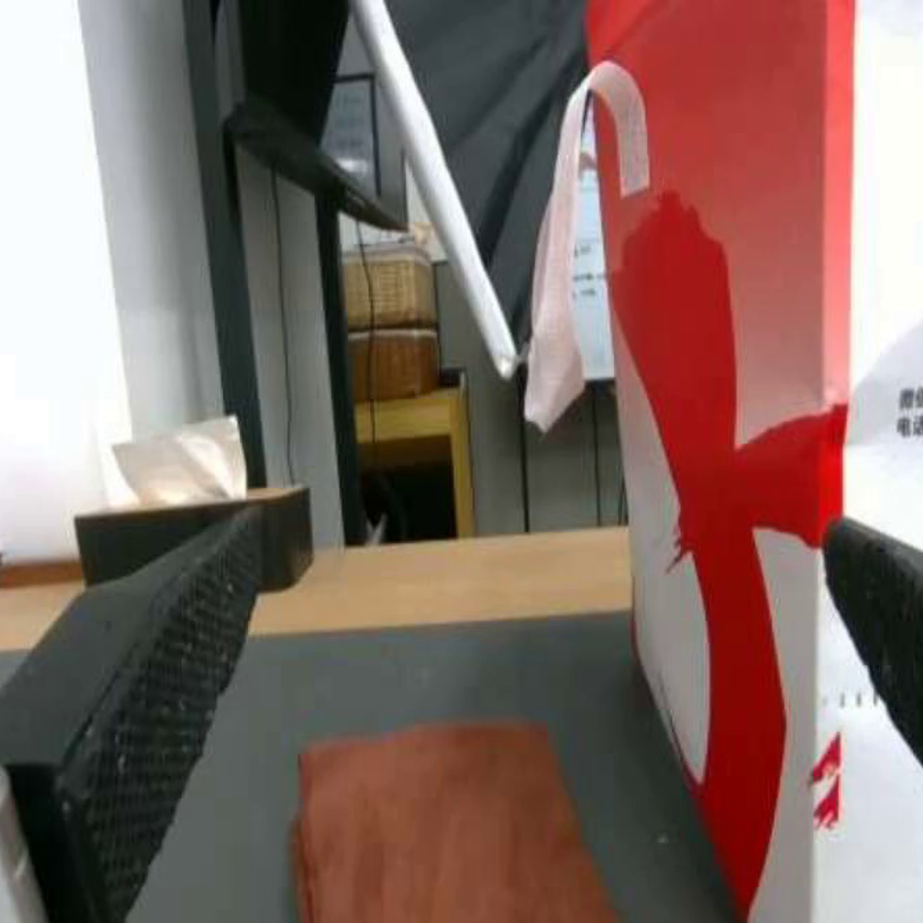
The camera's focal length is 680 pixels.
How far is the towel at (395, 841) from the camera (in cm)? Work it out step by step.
Actual span ≈ 12.0 cm
Edges: (294, 841), (582, 841)
Span in the image = 582 - 294 = 288 px
Depth = focal length × actual span / span in the image = 680 × 12.0 / 288 = 28.3 cm
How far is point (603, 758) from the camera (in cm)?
37.1
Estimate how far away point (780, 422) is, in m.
0.189
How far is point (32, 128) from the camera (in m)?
0.832
